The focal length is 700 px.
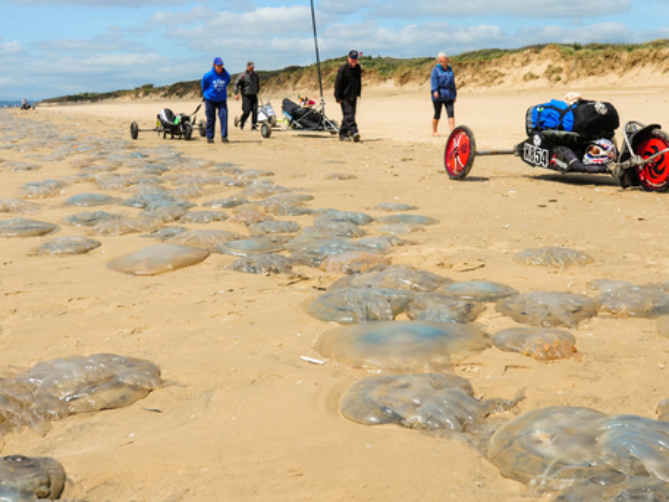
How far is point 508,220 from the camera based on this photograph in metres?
5.24

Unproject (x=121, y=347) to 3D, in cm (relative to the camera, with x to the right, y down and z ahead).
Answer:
(-85, 38, 289)

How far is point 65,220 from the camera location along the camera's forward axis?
530cm

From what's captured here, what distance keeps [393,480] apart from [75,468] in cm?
88

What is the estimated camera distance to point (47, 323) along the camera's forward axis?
3.18m

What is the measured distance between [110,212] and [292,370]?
11.6 ft

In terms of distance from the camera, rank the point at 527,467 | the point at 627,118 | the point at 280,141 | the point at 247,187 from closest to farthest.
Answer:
the point at 527,467 → the point at 247,187 → the point at 280,141 → the point at 627,118

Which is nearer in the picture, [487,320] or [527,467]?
[527,467]

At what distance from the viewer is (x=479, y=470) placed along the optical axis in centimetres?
194

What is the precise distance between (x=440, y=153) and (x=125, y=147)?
18.8 ft

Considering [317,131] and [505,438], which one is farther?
[317,131]

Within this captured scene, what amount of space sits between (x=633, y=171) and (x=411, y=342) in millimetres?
4961

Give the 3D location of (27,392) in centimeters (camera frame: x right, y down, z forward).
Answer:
(-101, 47, 242)

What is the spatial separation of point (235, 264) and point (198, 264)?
0.24 m

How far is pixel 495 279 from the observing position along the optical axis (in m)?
3.69

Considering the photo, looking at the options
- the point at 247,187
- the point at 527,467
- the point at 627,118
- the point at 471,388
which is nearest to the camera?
the point at 527,467

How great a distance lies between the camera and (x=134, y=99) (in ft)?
221

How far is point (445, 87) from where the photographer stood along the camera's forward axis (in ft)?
38.3

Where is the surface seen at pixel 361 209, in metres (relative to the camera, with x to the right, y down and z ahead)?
(0.23, -0.35, 5.79)

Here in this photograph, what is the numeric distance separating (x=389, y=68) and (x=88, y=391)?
3958cm

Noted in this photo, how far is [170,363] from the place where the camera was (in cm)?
272

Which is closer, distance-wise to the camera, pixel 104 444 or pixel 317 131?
pixel 104 444

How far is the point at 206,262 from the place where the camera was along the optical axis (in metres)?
4.12
